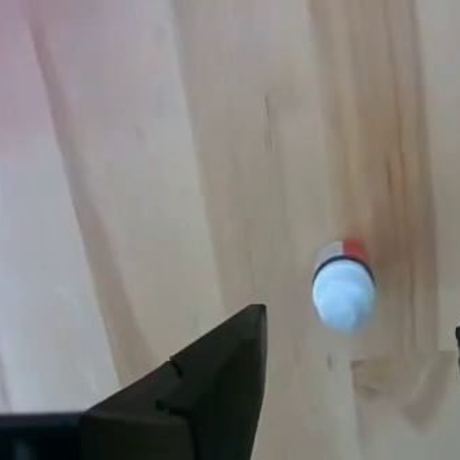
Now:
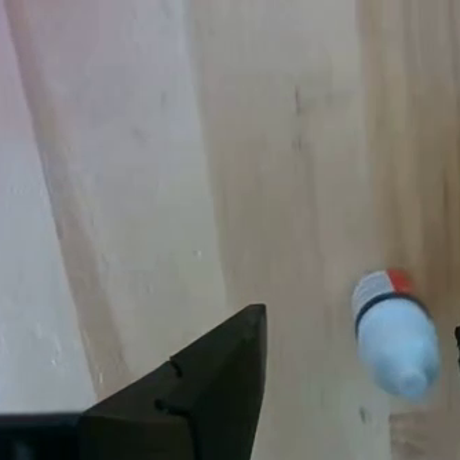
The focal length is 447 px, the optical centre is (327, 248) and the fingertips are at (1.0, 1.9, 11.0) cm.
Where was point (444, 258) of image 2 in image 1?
[390, 229]
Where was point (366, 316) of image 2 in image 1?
[319, 275]
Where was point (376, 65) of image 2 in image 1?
[329, 66]
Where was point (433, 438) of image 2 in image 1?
[387, 379]
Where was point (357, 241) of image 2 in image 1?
[318, 217]
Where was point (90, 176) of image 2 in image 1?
[101, 171]
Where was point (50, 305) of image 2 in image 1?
[71, 273]
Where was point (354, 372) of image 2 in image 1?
[319, 325]
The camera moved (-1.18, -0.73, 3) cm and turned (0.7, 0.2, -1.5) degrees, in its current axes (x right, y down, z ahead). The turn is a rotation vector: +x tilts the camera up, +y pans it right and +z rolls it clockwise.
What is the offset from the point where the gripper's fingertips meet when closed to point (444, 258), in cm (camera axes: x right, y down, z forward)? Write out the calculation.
Same point in image 1: (390, 229)
Lens distortion: small
With the camera's turn undone = (390, 229) rotated by (-0.7, -0.2, 1.5) degrees = (389, 236)
Disparity in x = 389 − 444 = -55 px
Pixels from centre = 389 − 327 = 62 px
Depth = (focal length × move right − pixels from centre × move ahead) ÷ disparity = (447 × (-1.18) − 62 × 3) ÷ (-55) = (-527.46 − 186) ÷ (-55) = -713.46 ÷ (-55) = 13.0 cm
Right of the camera = (x − centre x) × depth ÷ focal length = (444 − 327) × 13.0 ÷ 447 = 3.4 cm
Down from the camera = (y − centre y) × depth ÷ focal length = (258 − 248) × 13.0 ÷ 447 = 0.3 cm
From the fingertips = (right, down, depth) − fingertips = (3.4, 0.3, 13.0) − (1.0, 1.9, 11.0) = (2.4, -1.6, 2.0) cm
Is that point where the fingertips would close? no
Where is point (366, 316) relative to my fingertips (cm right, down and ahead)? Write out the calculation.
Same point in image 1: (319, 275)
Lens distortion: small
With the camera's turn undone = (319, 275) rotated by (-0.7, -0.2, 1.5) degrees = (317, 280)
Disparity in x = 317 − 366 = -49 px
Pixels from centre = 317 − 327 = -10 px
Depth = (focal length × move right − pixels from centre × move ahead) ÷ disparity = (447 × (-1.18) − (-10) × 3) ÷ (-49) = (-527.46 − (-30)) ÷ (-49) = -497.46 ÷ (-49) = 10.2 cm
Right of the camera = (x − centre x) × depth ÷ focal length = (366 − 327) × 10.2 ÷ 447 = 0.9 cm
Down from the camera = (y − centre y) × depth ÷ focal length = (316 − 248) × 10.2 ÷ 447 = 1.6 cm
From the fingertips = (right, down, depth) − fingertips = (0.9, 1.6, 10.2) − (1.0, 1.9, 11.0) = (-0.1, -0.3, -0.8) cm
Is that point where the fingertips would close? yes
